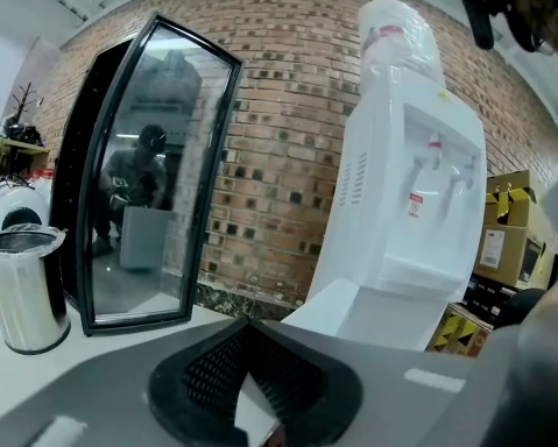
Camera distance of the surface at (155, 210) (cm)? A rough figure will do.
approx. 44 cm
When you look at this photo, can you tell me which of the two, the surface at (207, 213) or the surface at (308, 224), is positioned farther away from the camera that took it?
the surface at (308, 224)
Which lies at the greater depth: the surface at (267, 77) or the surface at (155, 222)?
the surface at (267, 77)
Estimate the camera's range to the surface at (125, 204). In cm, please. A rough figure will do.
approx. 37 cm
